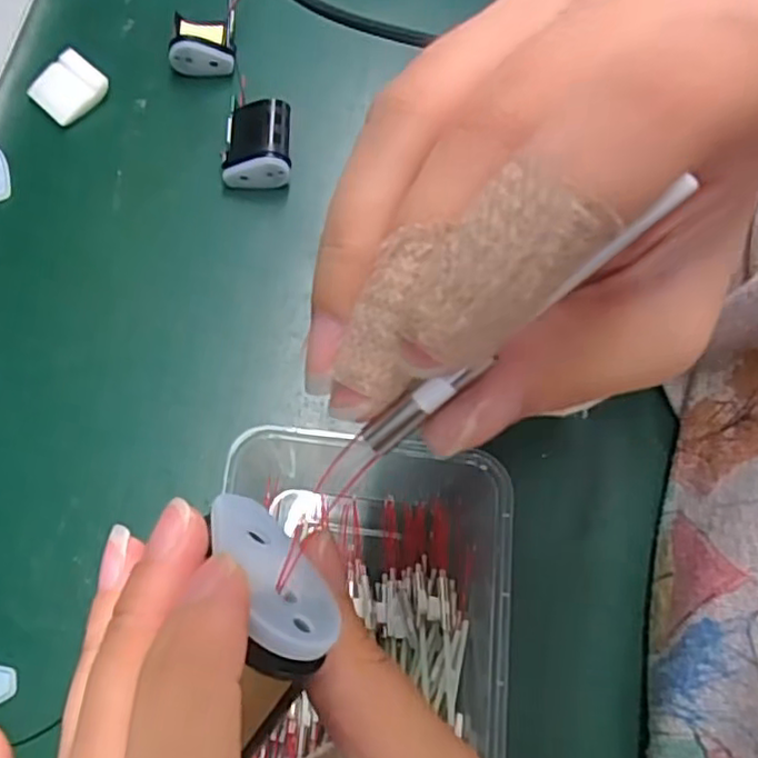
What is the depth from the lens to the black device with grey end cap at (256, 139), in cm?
38.1
